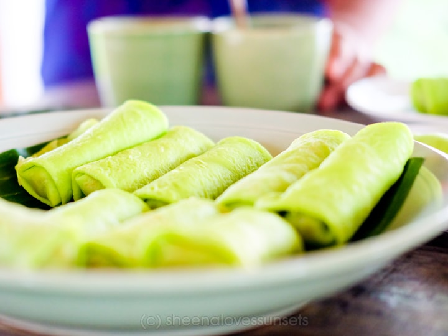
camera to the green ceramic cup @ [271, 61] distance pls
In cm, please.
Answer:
62.8
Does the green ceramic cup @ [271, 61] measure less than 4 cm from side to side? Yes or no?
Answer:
No.
